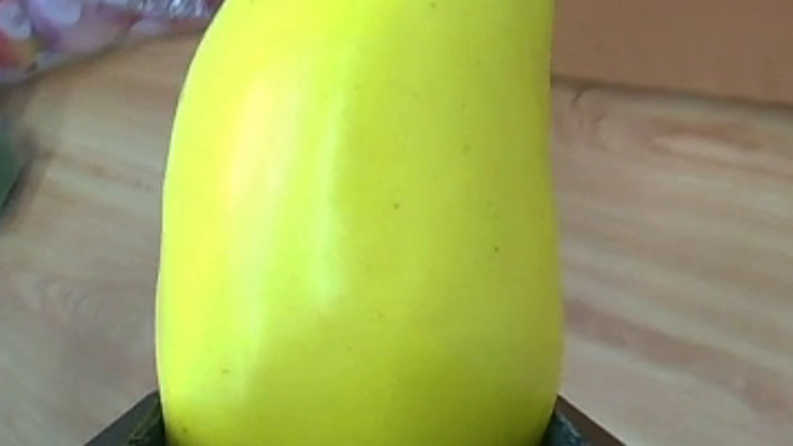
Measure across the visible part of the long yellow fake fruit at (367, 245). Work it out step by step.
True span ≈ 5.4 cm
Edges: (161, 245), (555, 245)
Apparent span = 555 - 161 = 394 px
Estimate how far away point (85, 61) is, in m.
0.597
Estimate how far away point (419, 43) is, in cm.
10.4
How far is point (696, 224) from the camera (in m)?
0.373
